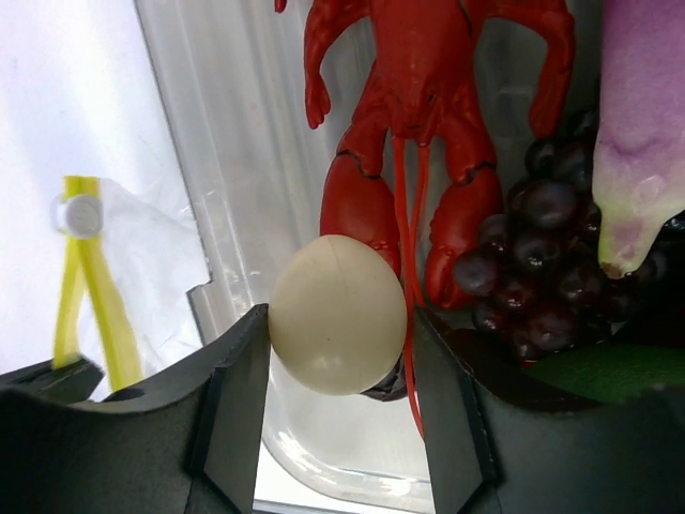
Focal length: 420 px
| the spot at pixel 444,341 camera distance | 107 mm |
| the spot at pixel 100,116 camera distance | 294 mm |
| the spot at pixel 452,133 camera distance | 189 mm |
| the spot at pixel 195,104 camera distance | 172 mm |
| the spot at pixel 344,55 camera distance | 222 mm |
